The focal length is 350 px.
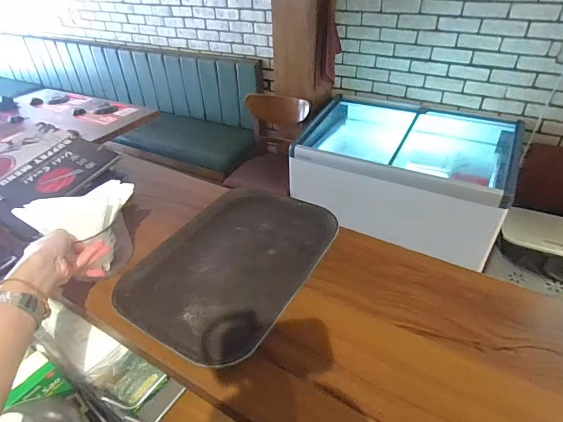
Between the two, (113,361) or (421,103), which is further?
(421,103)

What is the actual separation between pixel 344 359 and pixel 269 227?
280 millimetres

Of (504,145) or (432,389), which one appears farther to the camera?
(504,145)

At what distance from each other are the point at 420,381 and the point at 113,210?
0.475 m

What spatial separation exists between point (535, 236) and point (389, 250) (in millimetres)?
1433

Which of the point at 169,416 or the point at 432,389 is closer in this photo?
the point at 432,389

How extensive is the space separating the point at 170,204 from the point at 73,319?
0.265 m

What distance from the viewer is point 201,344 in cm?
45.7

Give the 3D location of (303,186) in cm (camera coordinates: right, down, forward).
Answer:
(12.0, -13.1, 192.9)

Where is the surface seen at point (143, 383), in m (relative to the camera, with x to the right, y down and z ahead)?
(-0.262, 0.328, 0.669)

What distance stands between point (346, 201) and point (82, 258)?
152.2cm

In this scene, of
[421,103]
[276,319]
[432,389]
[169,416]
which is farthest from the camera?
[421,103]

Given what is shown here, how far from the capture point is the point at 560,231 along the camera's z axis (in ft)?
5.395

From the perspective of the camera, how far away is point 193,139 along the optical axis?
2.849 metres

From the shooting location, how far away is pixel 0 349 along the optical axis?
0.306 metres

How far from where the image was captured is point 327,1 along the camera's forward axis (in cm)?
181.2

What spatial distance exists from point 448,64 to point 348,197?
860 mm

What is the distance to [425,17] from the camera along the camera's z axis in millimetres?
1803

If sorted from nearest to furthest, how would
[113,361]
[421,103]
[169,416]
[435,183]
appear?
[113,361] → [169,416] → [435,183] → [421,103]

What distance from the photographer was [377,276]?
550 mm

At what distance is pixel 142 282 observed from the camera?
1.764ft

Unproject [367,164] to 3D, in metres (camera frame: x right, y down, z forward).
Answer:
(0.431, -0.231, 1.782)

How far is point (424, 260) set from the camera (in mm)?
572
